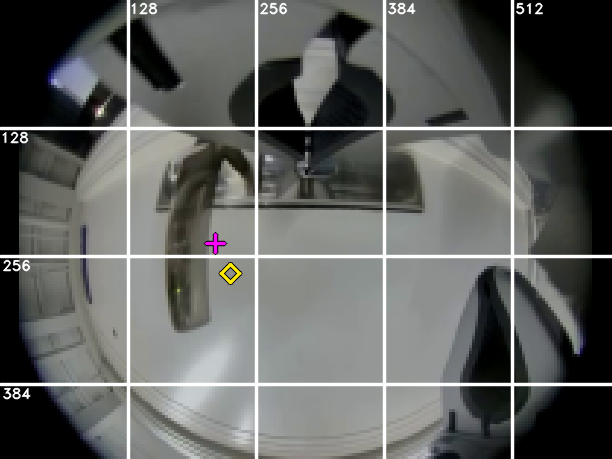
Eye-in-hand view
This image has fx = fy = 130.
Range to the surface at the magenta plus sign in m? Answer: 0.120
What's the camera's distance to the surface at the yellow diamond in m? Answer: 0.117
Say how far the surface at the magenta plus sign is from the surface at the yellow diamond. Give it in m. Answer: 0.034
